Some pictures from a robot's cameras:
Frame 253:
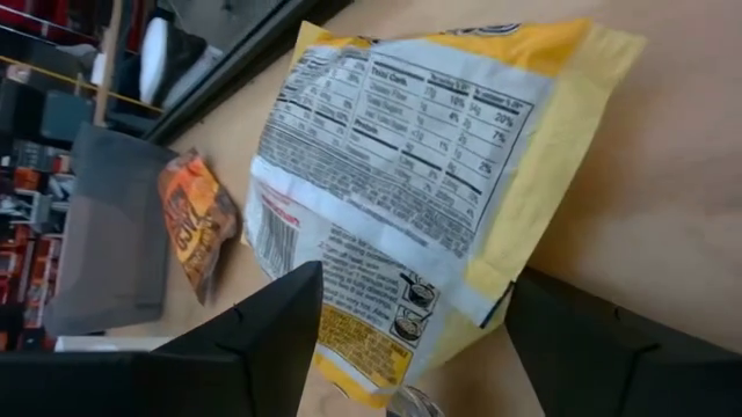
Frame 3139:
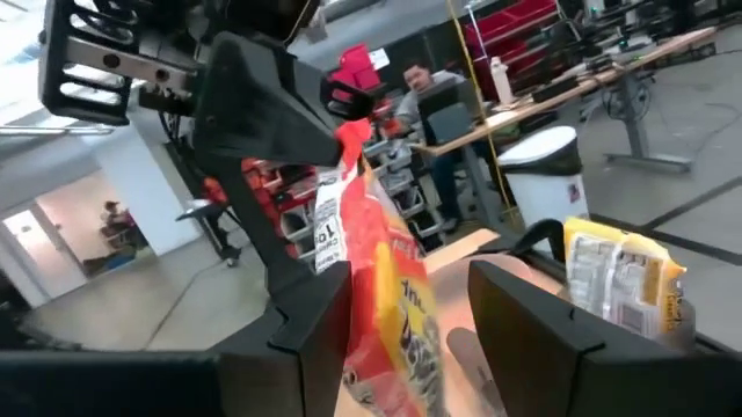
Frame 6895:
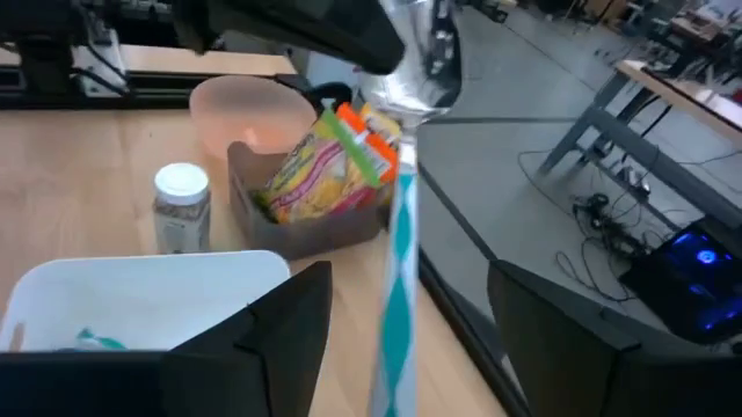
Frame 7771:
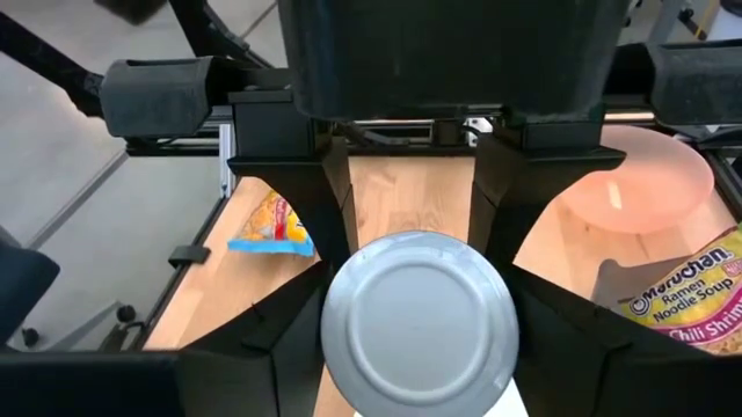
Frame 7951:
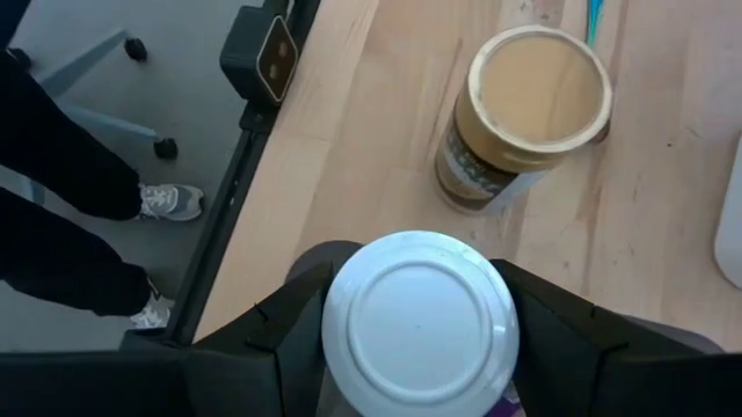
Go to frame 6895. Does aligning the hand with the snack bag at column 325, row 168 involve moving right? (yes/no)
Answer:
No.
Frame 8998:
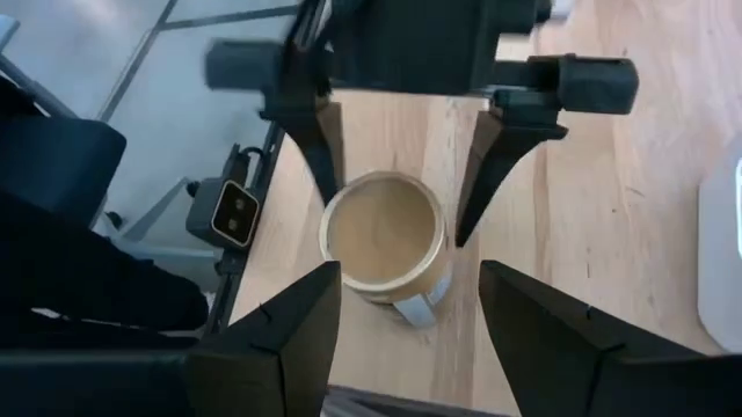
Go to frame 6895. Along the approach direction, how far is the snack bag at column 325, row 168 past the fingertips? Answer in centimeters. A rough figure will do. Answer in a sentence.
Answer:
In the gripper's forward direction, the gap from the tips to the snack bag at column 325, row 168 measures 33 cm.
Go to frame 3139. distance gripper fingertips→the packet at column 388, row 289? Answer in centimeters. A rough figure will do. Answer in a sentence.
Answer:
The separation between the fingertips and the packet at column 388, row 289 measures 1 cm.
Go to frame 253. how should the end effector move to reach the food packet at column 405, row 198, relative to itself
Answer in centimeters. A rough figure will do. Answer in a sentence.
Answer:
Your fingertips get to the food packet at column 405, row 198 if you move the hand 0 cm to the left, 2 cm up and 0 cm forward.
